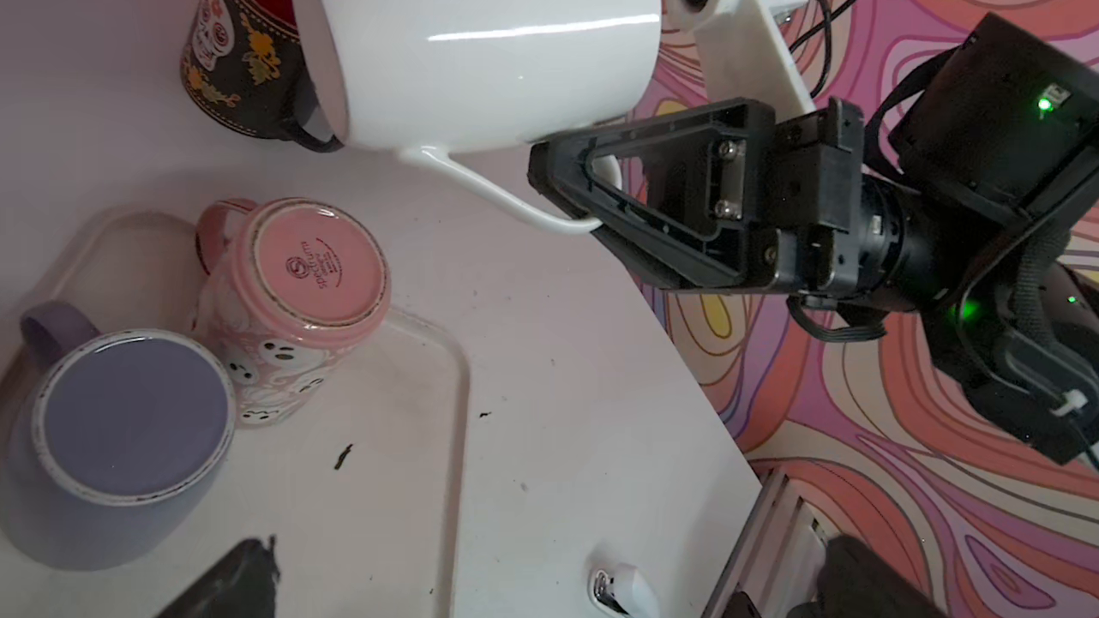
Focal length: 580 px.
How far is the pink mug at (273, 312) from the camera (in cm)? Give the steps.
Actual size ≈ 9.7 cm
Edge pixels: (196, 312), (386, 312)
Size in pixels = 386 − 196 = 190 px
Depth = focal length × actual size / size in pixels = 580 × 9.7 / 190 = 29.6 cm
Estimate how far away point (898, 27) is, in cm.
57.2
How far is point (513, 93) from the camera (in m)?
0.173
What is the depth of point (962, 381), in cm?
24.5
